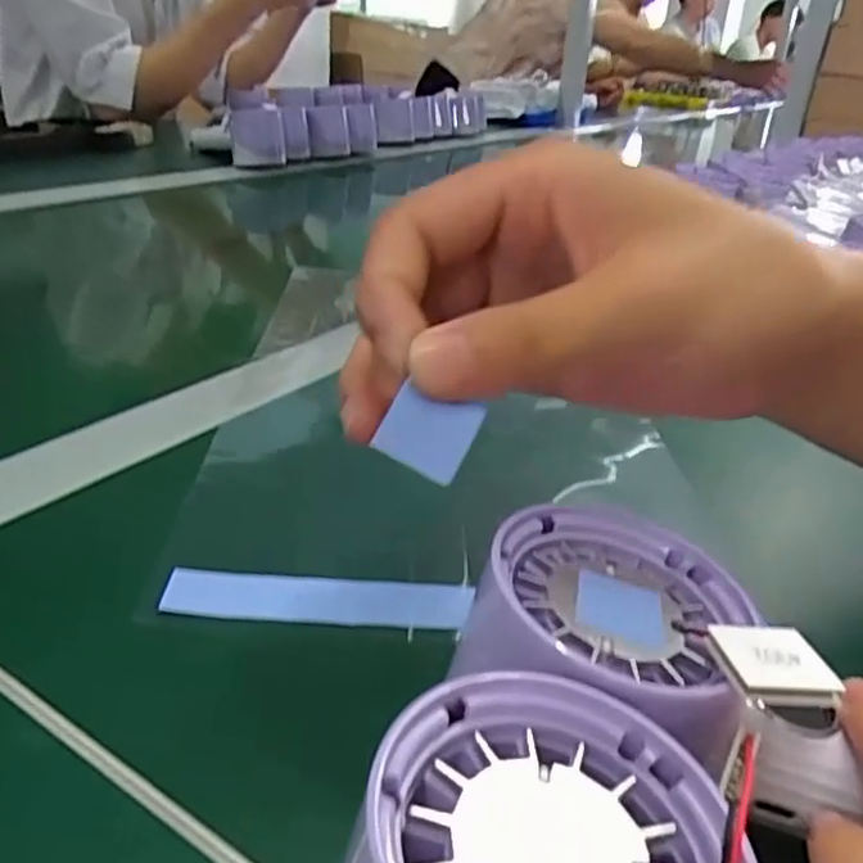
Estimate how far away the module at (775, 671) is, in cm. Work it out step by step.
Edges: (708, 626), (838, 705)
Actual span ≈ 3.1 cm
Span in pixels = sqrt((838 - 708)^2 + (705 - 626)^2) = 152 px
Focal length ≈ 780 px
Distance from the camera = focal length * actual span / span in pixels = 780 * 3.1 / 152 = 15.9 cm
